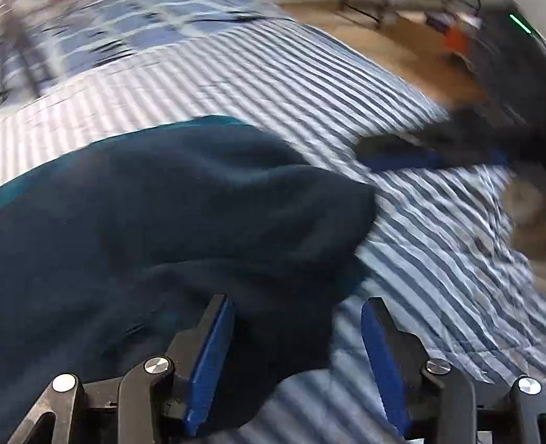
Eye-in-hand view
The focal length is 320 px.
> Estimate the distance from the camera to point (456, 4). I need it in millimetres.
approximately 2208 millimeters
> point (334, 414) further from lens than point (193, 111)
no
> Q: distance between point (161, 406) and point (193, 111), in millimetres?
approximately 408 millimeters
